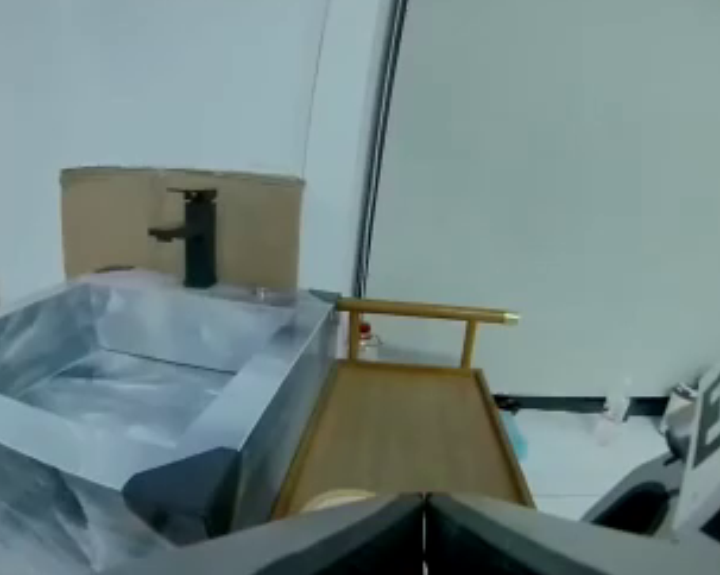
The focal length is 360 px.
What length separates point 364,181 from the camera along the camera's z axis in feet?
2.599

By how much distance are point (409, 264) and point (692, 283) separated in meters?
0.870

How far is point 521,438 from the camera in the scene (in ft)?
2.785

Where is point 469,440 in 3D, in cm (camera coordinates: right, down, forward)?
(16.2, 23.5, 49.7)

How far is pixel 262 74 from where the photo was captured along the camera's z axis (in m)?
0.641

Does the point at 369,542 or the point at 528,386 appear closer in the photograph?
the point at 369,542

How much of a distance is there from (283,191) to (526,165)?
560mm

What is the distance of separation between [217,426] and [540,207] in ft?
2.715

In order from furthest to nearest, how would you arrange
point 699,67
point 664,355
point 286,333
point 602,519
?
point 664,355 → point 699,67 → point 286,333 → point 602,519

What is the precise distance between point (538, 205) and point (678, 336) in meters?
0.658

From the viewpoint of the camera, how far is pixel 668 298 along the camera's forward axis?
820 mm

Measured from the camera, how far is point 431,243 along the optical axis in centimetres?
84.7

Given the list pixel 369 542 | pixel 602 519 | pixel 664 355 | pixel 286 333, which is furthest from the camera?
pixel 664 355

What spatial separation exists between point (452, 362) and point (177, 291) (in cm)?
67.7

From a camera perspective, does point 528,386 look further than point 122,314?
Yes

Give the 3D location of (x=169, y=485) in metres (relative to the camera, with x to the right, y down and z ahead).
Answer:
(-0.130, 0.128, 0.209)

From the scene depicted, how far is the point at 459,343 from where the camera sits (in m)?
0.905

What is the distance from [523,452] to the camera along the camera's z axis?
0.829 metres

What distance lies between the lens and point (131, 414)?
0.473 m

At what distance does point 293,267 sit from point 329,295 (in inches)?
3.78

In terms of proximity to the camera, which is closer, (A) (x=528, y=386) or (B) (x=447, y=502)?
(B) (x=447, y=502)

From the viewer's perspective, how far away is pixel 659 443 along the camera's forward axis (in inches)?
33.71

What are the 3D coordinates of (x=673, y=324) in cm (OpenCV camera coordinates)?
(95.0, 10.2, 83.9)
